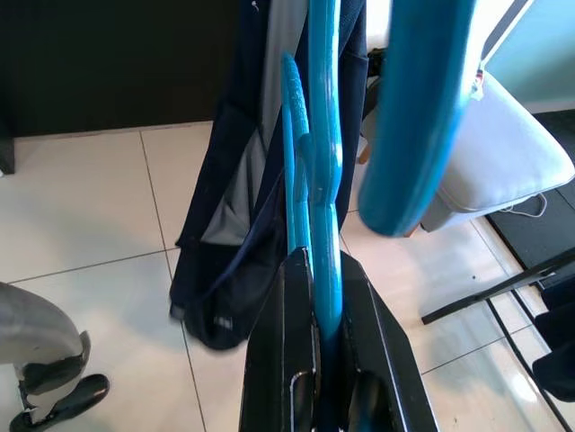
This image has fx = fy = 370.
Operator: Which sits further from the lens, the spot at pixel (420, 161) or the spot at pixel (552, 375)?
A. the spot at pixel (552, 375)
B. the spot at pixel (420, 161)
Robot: A.
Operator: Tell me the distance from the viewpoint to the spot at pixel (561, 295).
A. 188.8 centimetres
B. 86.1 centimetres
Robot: B.
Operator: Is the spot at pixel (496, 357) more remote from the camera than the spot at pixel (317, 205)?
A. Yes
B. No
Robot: A.
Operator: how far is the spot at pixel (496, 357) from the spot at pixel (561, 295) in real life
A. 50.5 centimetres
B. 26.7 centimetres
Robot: B.
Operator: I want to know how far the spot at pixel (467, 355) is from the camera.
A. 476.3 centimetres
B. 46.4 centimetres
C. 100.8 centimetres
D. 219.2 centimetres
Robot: C.
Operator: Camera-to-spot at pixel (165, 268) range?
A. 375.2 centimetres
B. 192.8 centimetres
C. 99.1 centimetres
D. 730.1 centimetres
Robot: C.
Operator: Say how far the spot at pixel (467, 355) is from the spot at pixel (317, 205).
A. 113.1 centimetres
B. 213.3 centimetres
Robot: A.
